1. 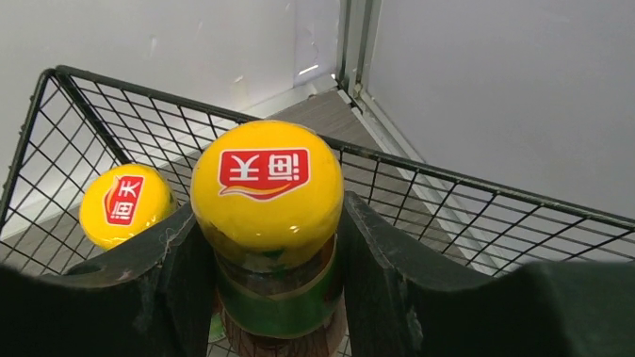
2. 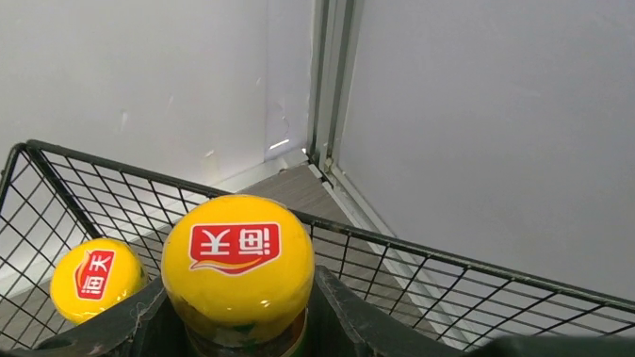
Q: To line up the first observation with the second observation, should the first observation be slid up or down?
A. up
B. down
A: B
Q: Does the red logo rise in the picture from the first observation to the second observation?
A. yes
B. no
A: B
